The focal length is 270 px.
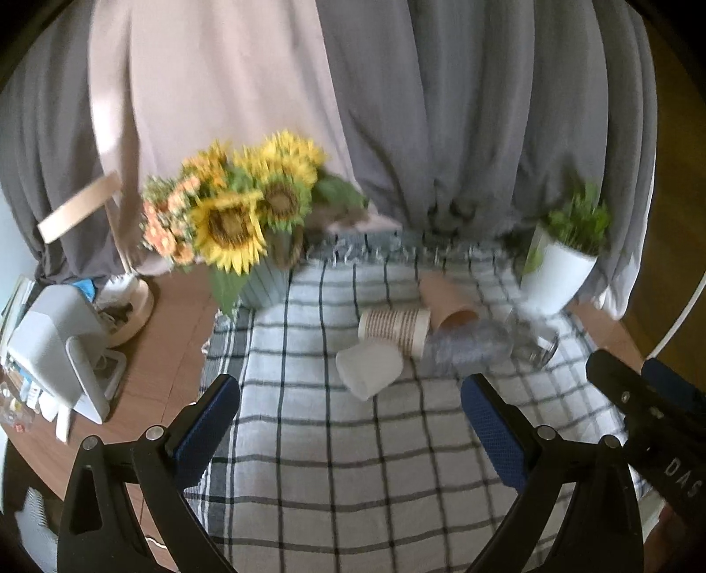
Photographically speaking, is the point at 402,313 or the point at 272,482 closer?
the point at 272,482

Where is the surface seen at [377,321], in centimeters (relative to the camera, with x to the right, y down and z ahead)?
(3.7, 3.1, 36.5)

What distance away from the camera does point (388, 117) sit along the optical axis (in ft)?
1.200

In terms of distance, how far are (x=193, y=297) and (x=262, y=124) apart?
0.351 metres

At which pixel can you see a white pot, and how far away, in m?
[558,269], 0.365 m

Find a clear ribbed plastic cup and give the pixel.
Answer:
(470, 348)

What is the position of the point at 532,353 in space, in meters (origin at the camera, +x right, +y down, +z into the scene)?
(0.280, 0.084, 0.342)

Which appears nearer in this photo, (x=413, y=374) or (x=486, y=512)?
(x=486, y=512)

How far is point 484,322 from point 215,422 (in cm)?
35.1

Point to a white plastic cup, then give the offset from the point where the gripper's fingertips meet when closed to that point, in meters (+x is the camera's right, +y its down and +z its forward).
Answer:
[369, 366], offset (0.023, 0.048, 0.193)

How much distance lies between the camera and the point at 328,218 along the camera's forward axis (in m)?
0.539

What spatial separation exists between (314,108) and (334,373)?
1.351ft

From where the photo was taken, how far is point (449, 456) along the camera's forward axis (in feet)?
0.883

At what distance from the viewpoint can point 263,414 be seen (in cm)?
30.9

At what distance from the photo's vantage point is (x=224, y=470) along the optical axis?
251mm

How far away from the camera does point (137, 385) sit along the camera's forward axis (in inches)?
12.75

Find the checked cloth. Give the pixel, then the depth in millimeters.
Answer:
[336,463], 269 millimeters

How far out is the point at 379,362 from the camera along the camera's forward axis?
12.84 inches

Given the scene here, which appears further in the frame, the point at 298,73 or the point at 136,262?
the point at 136,262

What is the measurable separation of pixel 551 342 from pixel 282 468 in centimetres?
40.7

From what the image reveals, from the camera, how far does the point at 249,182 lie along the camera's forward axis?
27.0 cm

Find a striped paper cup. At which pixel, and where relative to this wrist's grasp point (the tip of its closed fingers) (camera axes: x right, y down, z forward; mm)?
(395, 329), offset (60, 5, 220)

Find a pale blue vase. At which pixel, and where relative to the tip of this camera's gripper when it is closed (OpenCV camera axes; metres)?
[264, 284], offset (-0.133, -0.057, 0.279)
